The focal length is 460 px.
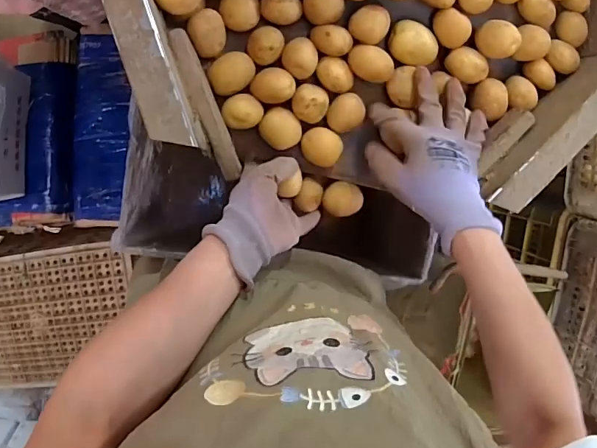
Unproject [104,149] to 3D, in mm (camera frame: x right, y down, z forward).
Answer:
(-361, -153, 804)

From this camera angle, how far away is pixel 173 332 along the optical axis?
0.35 m

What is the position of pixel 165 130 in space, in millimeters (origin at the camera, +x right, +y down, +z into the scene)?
(-112, -84, 377)

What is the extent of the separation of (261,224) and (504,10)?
377 mm

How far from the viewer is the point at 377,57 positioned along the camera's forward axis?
447 millimetres

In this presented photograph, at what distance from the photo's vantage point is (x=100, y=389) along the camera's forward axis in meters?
0.29

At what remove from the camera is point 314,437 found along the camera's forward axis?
8.38 inches

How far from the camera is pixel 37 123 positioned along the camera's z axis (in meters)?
0.82

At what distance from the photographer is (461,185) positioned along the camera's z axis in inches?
15.53

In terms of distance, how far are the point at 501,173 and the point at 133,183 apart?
408 millimetres

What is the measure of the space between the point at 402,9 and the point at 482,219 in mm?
245

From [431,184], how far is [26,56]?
0.84 m

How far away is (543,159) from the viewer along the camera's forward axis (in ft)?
1.35

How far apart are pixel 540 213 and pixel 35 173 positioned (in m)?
1.06

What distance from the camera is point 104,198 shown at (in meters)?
0.80

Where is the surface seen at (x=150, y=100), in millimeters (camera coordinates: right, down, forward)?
(-123, -109, 365)

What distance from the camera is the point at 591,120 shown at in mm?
399
